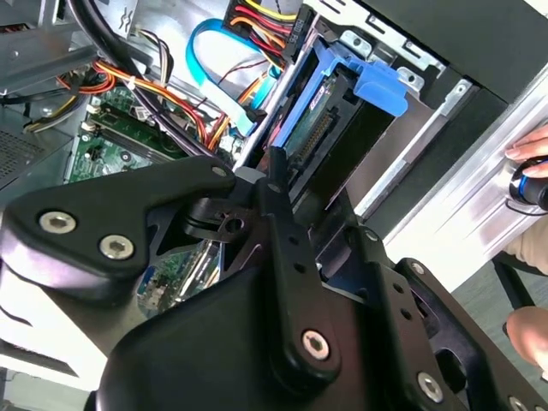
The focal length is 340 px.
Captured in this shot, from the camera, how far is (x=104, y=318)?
0.07 meters

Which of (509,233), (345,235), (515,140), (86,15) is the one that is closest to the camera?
(345,235)

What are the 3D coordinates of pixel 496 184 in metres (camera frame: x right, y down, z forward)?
(0.258, -0.022, 0.388)

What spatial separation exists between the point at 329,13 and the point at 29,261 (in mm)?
153

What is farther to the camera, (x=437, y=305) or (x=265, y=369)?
(x=437, y=305)

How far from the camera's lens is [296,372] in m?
0.06

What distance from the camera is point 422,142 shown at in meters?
0.19

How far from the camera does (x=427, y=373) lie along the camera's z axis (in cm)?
7.1

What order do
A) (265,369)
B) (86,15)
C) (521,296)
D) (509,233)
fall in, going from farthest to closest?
(521,296) → (509,233) → (86,15) → (265,369)

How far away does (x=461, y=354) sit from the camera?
3.75 inches

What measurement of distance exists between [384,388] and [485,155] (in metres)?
0.38

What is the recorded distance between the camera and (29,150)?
322mm

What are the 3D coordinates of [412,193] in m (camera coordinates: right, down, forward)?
(0.082, -0.006, 0.199)

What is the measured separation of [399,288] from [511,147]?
0.36 metres

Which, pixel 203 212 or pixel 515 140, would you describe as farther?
pixel 515 140

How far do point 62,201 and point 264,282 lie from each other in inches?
1.91

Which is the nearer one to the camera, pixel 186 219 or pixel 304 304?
pixel 304 304

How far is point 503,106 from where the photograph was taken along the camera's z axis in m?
0.17

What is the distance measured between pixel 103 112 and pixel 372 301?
0.33 meters

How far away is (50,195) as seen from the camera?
0.07 m

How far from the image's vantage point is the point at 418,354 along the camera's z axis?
2.94 inches

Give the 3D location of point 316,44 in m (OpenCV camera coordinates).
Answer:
(0.022, -0.081, 0.170)

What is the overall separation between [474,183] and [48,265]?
0.43m
